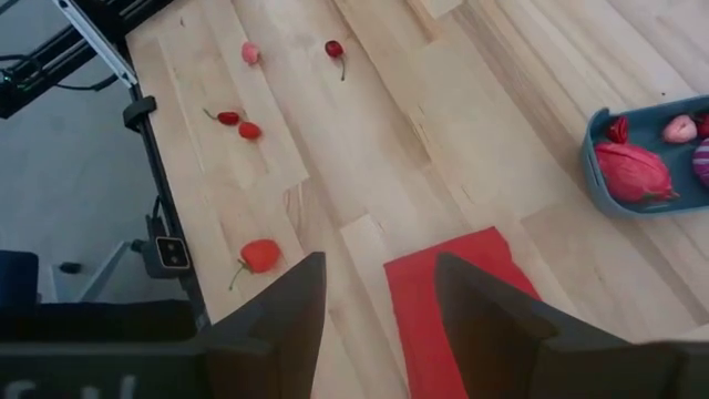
What left/right and up/down correction puts the blue tupperware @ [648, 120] dead ahead of the jaws?
[A] left 275 mm, up 9 mm
[B] right 275 mm, up 9 mm
B
Depth estimate for the blue tupperware, please.
[A] 1366 mm
[B] 685 mm
[C] 343 mm
[D] 2727 mm
C
To center the gripper on the red cloth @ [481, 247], go left or right?
[A] left
[B] right
B
how much further does the gripper need to advance to be level with the red cloth
[A] 230 mm
[B] 163 mm
A
